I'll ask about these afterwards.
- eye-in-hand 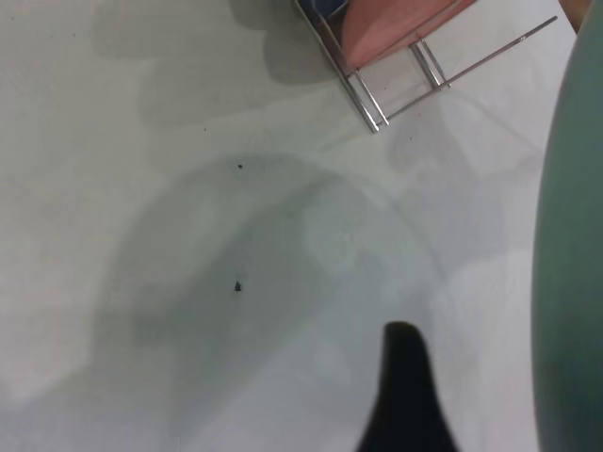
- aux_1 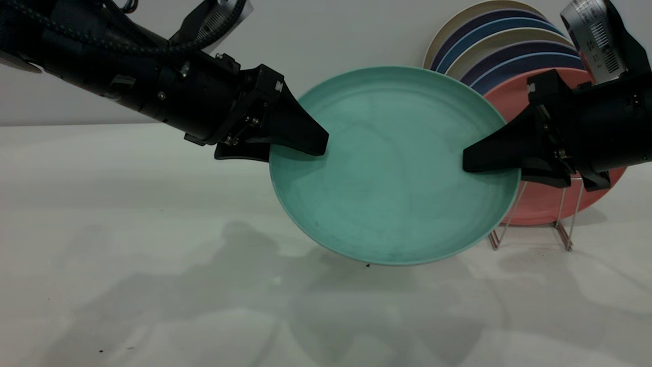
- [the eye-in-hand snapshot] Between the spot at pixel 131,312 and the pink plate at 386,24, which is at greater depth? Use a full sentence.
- Of the spot at pixel 131,312 and the pink plate at 386,24, the camera is farther from the pink plate at 386,24.
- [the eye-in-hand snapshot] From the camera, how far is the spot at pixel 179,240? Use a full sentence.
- From where the picture was taken, the spot at pixel 179,240 is about 28 centimeters away.
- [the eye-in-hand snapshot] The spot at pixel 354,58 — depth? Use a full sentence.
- In camera coordinates, the spot at pixel 354,58 has a depth of 34 centimeters.
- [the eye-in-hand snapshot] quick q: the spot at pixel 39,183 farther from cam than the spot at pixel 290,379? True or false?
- false
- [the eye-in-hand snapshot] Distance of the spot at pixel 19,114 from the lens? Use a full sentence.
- The estimated depth of the spot at pixel 19,114 from the camera is 25 centimeters.
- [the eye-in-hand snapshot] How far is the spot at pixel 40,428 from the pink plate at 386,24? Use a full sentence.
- As the crow flies, the spot at pixel 40,428 to the pink plate at 386,24 is 26 centimeters.
